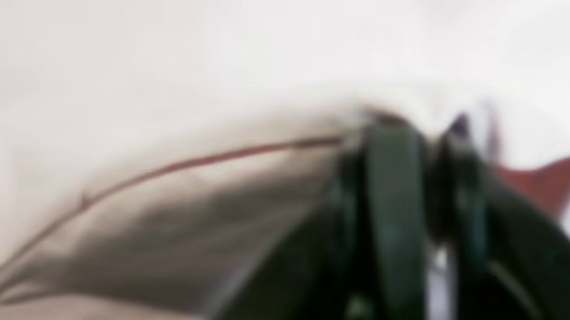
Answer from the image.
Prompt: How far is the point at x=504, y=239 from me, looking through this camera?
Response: The point at x=504, y=239 sits about 8.4 centimeters away.

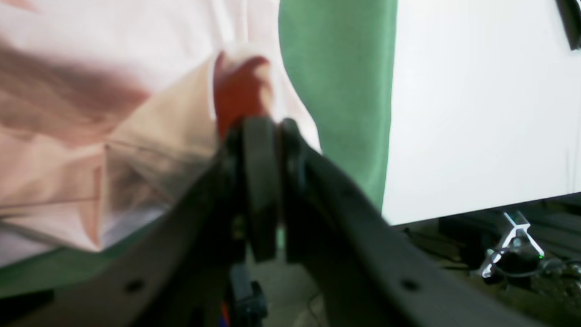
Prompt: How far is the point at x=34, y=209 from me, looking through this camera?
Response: The point at x=34, y=209 sits about 19.1 centimeters away.

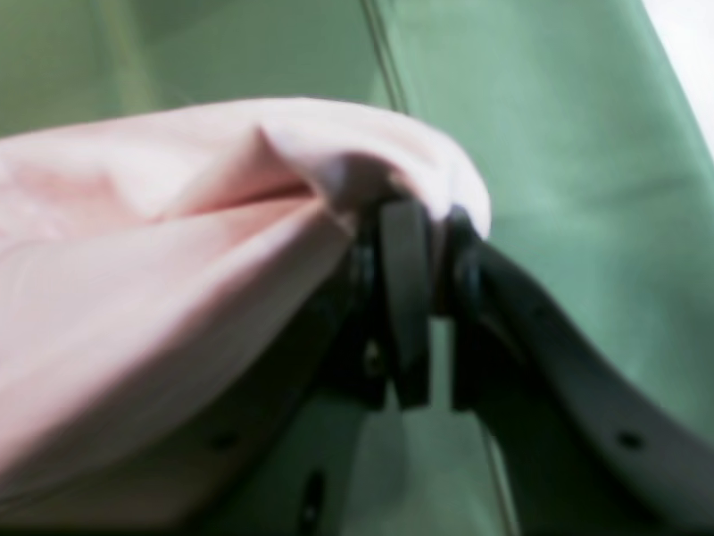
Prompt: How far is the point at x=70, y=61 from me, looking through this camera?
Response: The point at x=70, y=61 sits about 27.8 centimeters away.

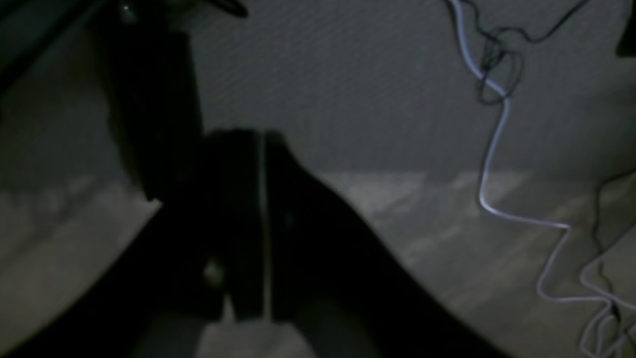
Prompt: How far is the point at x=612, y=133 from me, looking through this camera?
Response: The point at x=612, y=133 sits about 83.2 centimeters away.

